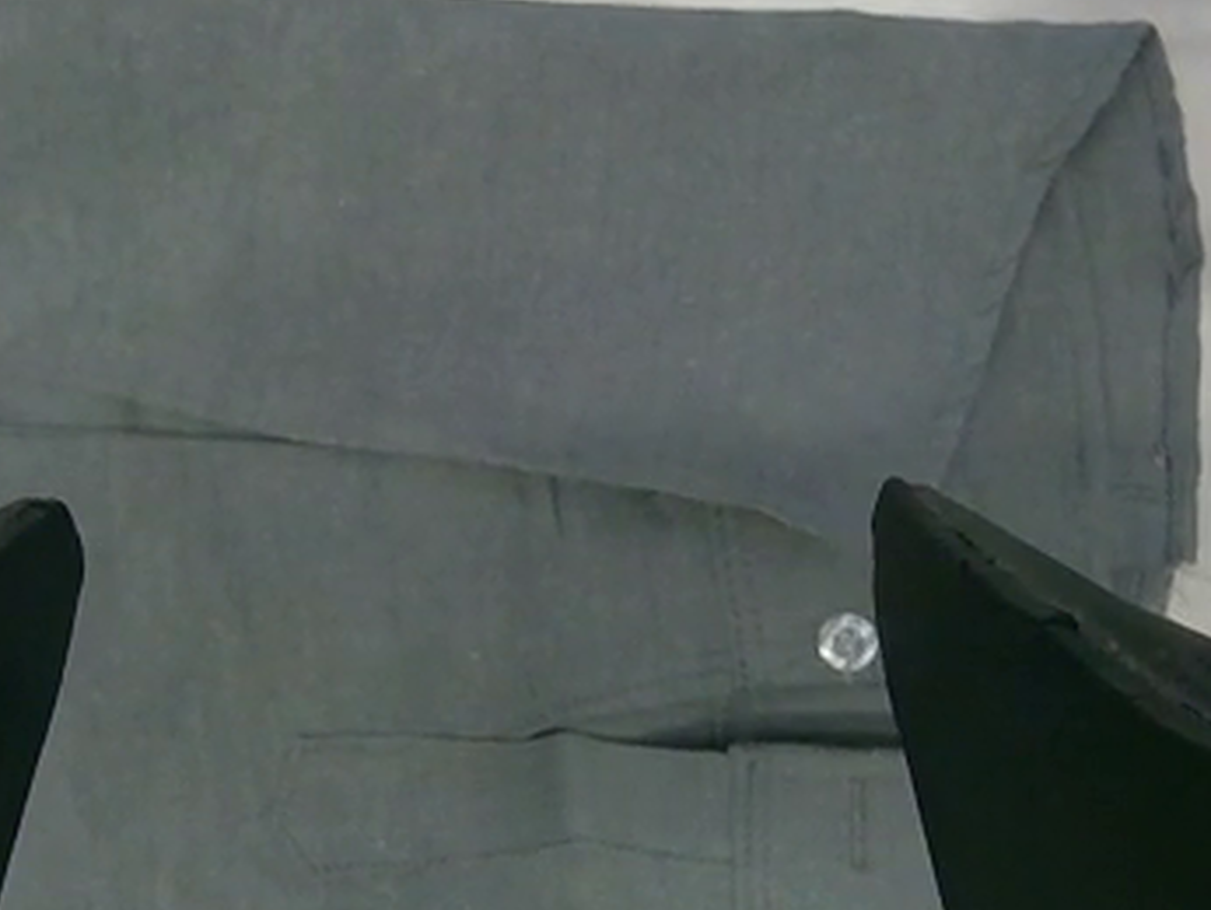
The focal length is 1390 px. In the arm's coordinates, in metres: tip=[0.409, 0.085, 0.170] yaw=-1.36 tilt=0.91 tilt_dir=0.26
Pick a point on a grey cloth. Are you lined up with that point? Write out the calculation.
Grey cloth: pixel (467, 362)
Going straight down, the gripper lands at: (538, 460)
Gap right in the picture ≈ -0.014 m
Gap up in the picture ≈ 0.020 m
Picture right, in the arm's axes = (cos(yaw), sin(yaw)) = (cos(-1.36), sin(-1.36)) = (0.209, -0.978)
Picture up, in the arm's axes = (-sin(yaw), cos(yaw)) = (0.978, 0.209)
Move = gap right × picture right + gap up × picture up = -0.014 × (0.209, -0.978) + 0.020 × (0.978, 0.209) = (0.017, 0.018) m
Target = tip + move = (0.409, 0.085) + (0.017, 0.018) = (0.426, 0.103) m
Length of the move = √(0.017² + 0.018²) = 0.025 m
Lined up (within 0.02 m)? 0.025 ≥ 0.02, so no
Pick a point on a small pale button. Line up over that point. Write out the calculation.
Small pale button: pixel (848, 635)
Going straight down, the gripper lands at: (538, 460)
Gap right in the picture ≈ 0.061 m
Gap up in the picture ≈ -0.035 m
Picture right, in the arm's axes = (cos(yaw), sin(yaw)) = (cos(-1.36), sin(-1.36)) = (0.209, -0.978)
Picture up, in the arm's axes = (-sin(yaw), cos(yaw)) = (0.978, 0.209)
Move = gap right × picture right + gap up × picture up = 0.061 × (0.209, -0.978) + (-0.035) × (0.978, 0.209) = (-0.021, -0.067) m
Target = tip + move = (0.409, 0.085) + (-0.021, -0.067) = (0.388, 0.018) m
Length of the move = √((-0.021)² + (-0.067)²) = 0.070 m
Lined up before the move (within 0.02 m)? 0.070 ≥ 0.02, so no
